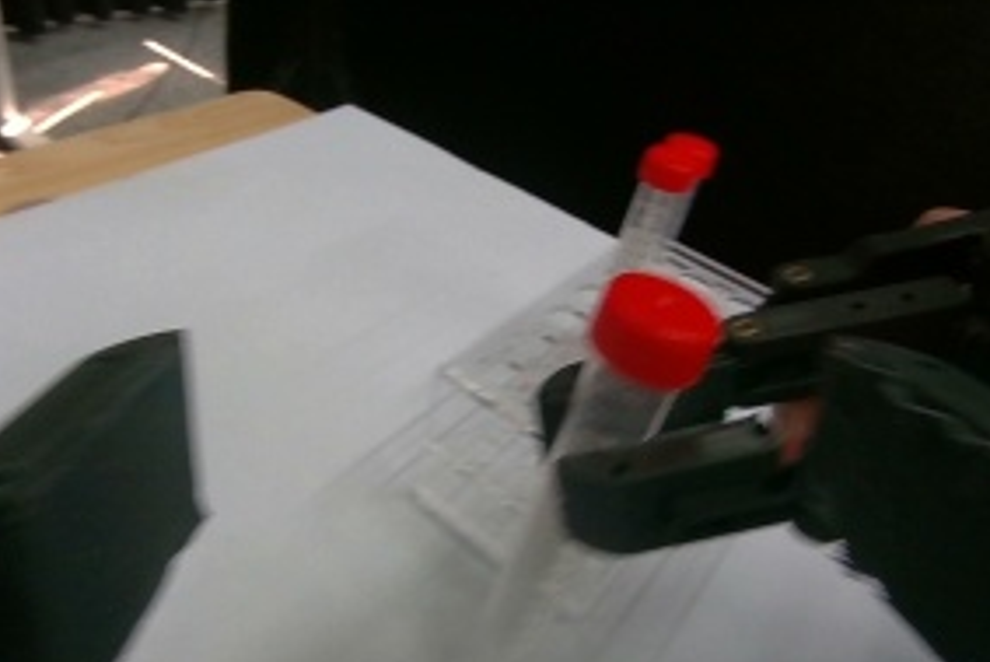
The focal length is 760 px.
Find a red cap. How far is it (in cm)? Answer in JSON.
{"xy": [655, 331], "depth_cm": 12.4}
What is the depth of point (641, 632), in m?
0.280
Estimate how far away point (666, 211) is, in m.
0.303
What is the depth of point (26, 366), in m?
0.329
